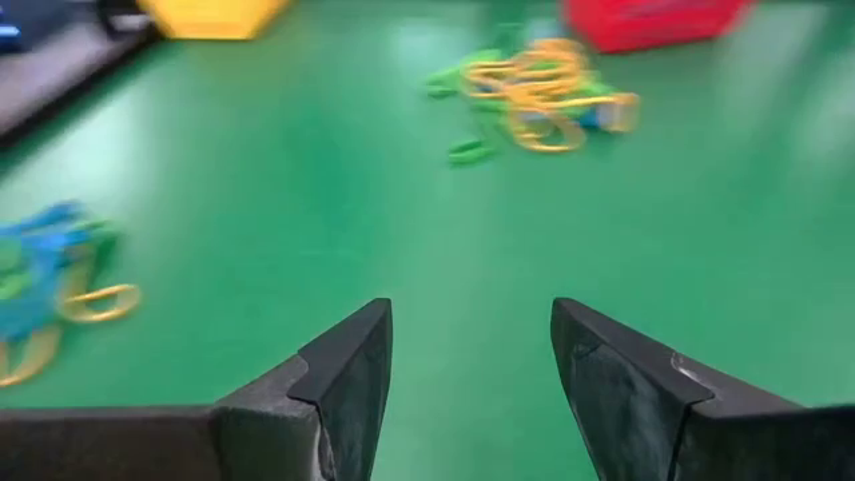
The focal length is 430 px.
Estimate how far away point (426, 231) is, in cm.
25.6
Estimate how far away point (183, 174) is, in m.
0.309
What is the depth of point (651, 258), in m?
0.233
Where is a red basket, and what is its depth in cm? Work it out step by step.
Location: (624, 26)
Edges: (571, 26), (731, 26)
Apparent span = 731 - 571 = 160 px
Real span ≈ 13.7 cm
Depth = focal length · real span / apparent span = 430 · 13.7 / 160 = 36.8 cm
